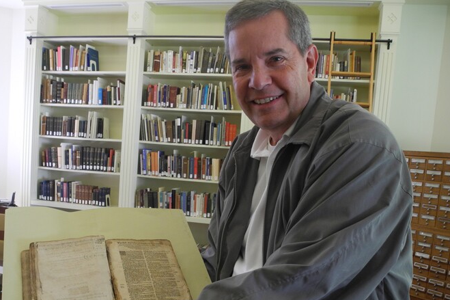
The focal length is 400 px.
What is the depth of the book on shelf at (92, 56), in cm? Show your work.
Edge pixels: (92, 46), (92, 71)
True span ≈ 29.7 cm
Span in the image = 71 − 46 = 25 px
Distance from the camera = focal length × true span ÷ span in the image = 400 × 29.7 ÷ 25 = 475.2 cm
